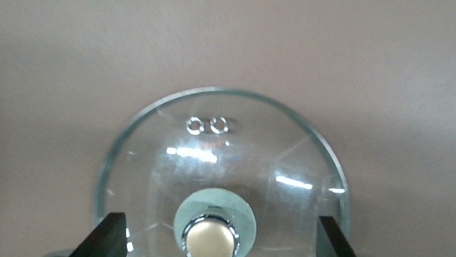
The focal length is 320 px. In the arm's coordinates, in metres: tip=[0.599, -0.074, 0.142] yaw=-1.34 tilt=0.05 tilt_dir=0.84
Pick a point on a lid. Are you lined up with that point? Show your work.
Lid: pixel (221, 178)
Spot straight below the gripper: (236, 169)
Gap right in the image: about -0.014 m
Gap up in the image: about -0.008 m
Image right, in the arm's axes = (cos(yaw), sin(yaw)) = (cos(-1.34), sin(-1.34)) = (0.229, -0.973)
Image up, in the arm's axes = (-sin(yaw), cos(yaw)) = (0.973, 0.229)
Move = gap right * image right + gap up * image up = -0.014 * (0.229, -0.973) + (-0.008) * (0.973, 0.229) = (-0.011, 0.012) m
Target = tip + move = (0.599, -0.074) + (-0.011, 0.012) = (0.588, -0.062) m
Distance to move = sqrt((-0.011)^2 + 0.012^2) = 0.016 m
Lined up (within 0.02 m)? 0.016 < 0.02, so yes
